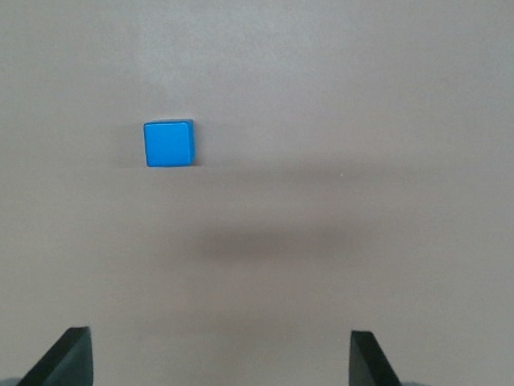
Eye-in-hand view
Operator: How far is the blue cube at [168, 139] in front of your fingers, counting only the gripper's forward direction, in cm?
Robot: Approx. 33.7 cm.
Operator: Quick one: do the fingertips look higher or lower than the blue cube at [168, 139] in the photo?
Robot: Lower.
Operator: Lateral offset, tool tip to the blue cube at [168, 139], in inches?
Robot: Left: 3.2 in.
